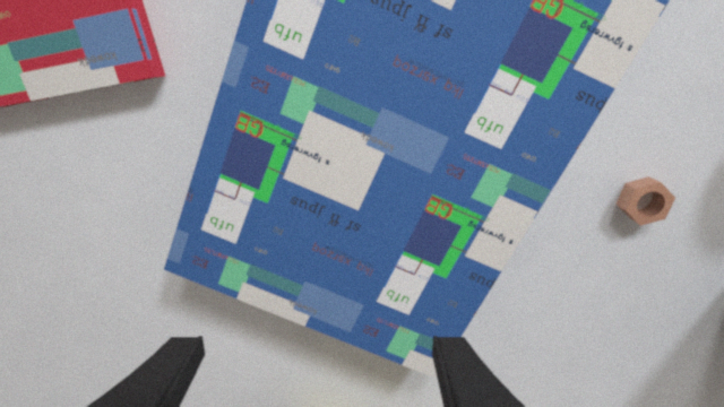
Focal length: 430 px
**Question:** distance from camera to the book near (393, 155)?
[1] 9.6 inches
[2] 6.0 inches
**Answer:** 2

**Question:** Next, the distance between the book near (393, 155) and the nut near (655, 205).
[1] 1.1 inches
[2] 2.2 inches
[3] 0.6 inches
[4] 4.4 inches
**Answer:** 4

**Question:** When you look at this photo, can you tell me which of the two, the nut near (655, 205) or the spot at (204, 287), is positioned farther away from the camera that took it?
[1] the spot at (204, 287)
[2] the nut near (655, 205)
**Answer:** 1

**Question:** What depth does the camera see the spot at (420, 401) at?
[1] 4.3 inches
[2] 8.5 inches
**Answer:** 2

